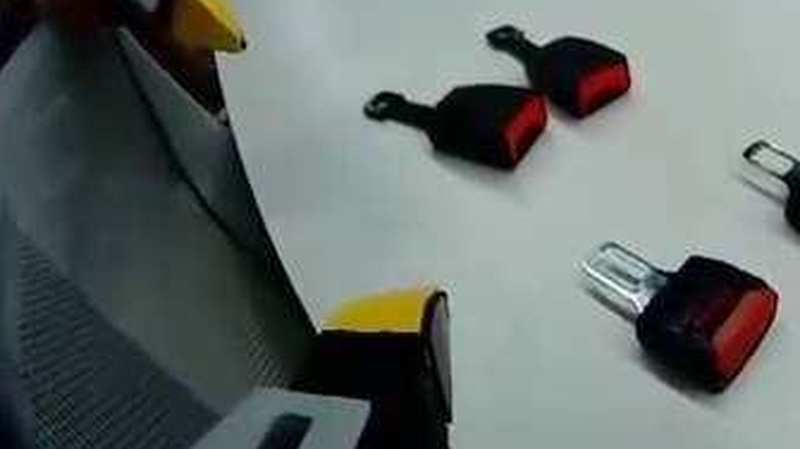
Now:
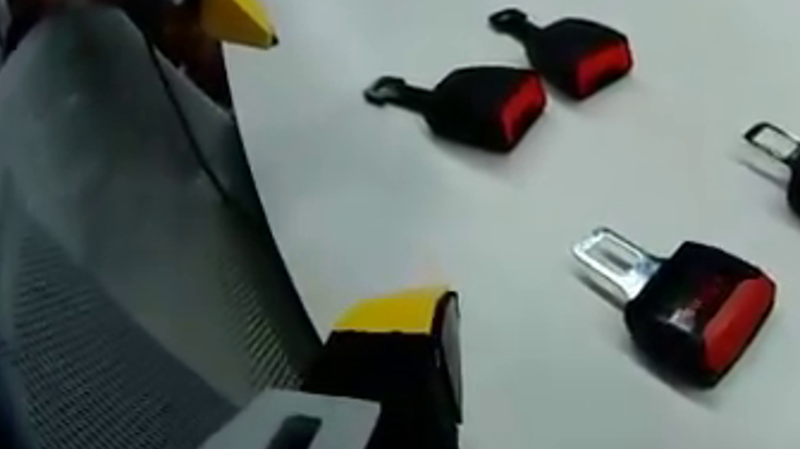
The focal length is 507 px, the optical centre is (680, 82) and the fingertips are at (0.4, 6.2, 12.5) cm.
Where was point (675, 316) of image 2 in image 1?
[685, 326]
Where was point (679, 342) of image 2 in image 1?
[690, 350]
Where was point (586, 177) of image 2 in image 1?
[588, 194]
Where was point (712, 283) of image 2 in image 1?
[720, 294]
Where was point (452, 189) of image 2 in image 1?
[455, 205]
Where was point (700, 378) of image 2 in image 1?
[710, 384]
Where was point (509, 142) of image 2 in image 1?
[513, 159]
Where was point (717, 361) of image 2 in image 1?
[726, 368]
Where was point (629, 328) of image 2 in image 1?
[639, 338]
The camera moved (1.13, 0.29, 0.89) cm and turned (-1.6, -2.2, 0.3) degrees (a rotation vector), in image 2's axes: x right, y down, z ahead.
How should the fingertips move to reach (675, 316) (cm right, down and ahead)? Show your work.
Match in image 1: (685, 326)
Lens distortion: large, but it has little effect on this depth
Without the rotation = (685, 326) rotated by (1.6, 2.2, -0.3) degrees = (706, 309)
Parallax in x = 706 - 675 = 31 px
Pixels from centre = 706 - 680 = 26 px
Depth = (focal length * move right - pixels from centre * move ahead) / parallax = (507 * 1.13 - 26 * 0.89) / 31 = (572.91 - 23.14) / 31 = 549.77 / 31 = 17.7 cm
Right of the camera ~ -0.2 cm
Down from the camera ~ 8.8 cm
From the fingertips = (right, down, depth) - fingertips = (-0.2, 8.8, 17.7) - (0.4, 6.2, 12.5) = (-0.6, 2.6, 5.2) cm
Between the fingers? no
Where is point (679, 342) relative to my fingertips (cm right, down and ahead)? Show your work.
Match in image 1: (690, 350)
Lens distortion: large, but it has little effect on this depth
Without the rotation = (690, 350) rotated by (1.6, 2.2, -0.3) degrees = (711, 332)
Parallax in x = 711 - 679 = 32 px
Pixels from centre = 711 - 680 = 31 px
Depth = (focal length * move right - pixels from centre * move ahead) / parallax = (507 * 1.13 - 31 * 0.89) / 32 = (572.91 - 27.59) / 32 = 545.32 / 32 = 17.0 cm
Right of the camera ~ 0.0 cm
Down from the camera ~ 9.6 cm
From the fingertips = (right, down, depth) - fingertips = (0.0, 9.6, 17.0) - (0.4, 6.2, 12.5) = (-0.4, 3.4, 4.5) cm
Between the fingers? no
